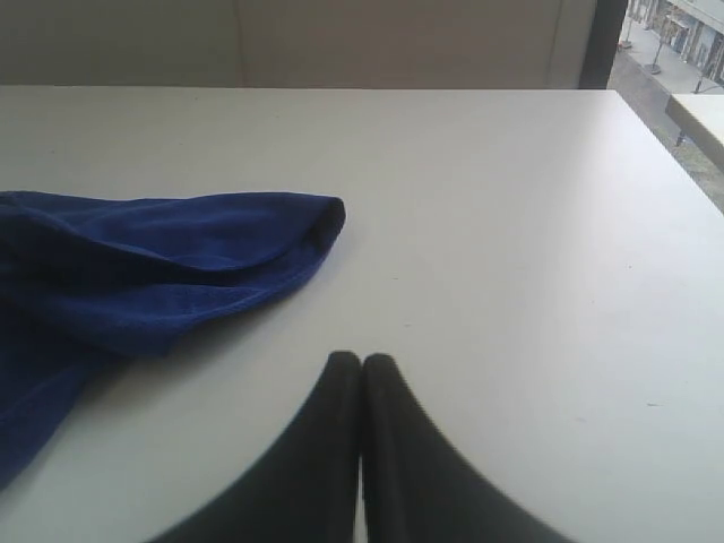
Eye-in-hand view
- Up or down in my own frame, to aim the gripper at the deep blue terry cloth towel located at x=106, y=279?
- down
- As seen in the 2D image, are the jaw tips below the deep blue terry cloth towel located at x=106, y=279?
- yes
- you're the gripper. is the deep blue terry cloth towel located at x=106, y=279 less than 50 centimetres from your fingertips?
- yes
